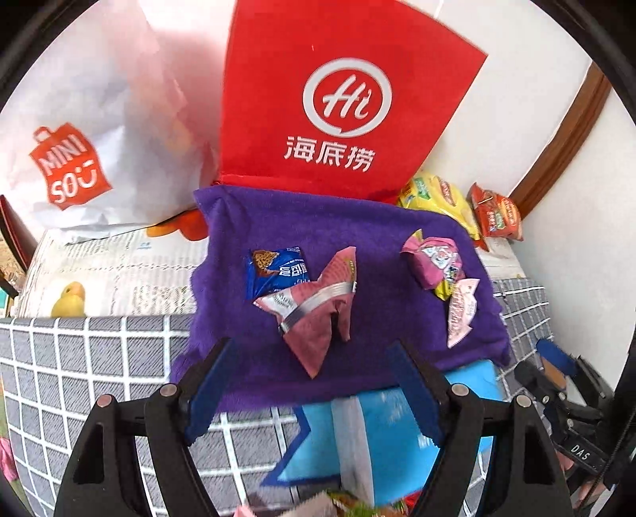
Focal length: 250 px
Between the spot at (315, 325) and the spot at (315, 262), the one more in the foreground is the spot at (315, 325).
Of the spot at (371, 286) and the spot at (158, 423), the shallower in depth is the spot at (158, 423).
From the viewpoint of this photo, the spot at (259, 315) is 20.6 centimeters away.
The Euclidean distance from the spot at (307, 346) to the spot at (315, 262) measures 10.0 centimeters.
